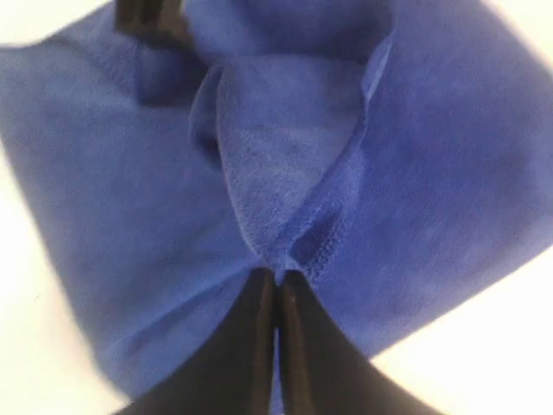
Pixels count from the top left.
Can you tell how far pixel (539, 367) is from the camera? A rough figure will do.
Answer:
22 cm, roughly.
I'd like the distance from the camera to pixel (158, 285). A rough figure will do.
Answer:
Roughly 24 cm from the viewpoint.
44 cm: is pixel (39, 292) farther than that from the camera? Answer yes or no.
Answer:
No.
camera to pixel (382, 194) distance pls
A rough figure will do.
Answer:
24 cm or so.
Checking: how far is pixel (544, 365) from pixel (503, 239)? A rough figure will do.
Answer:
Just about 7 cm.
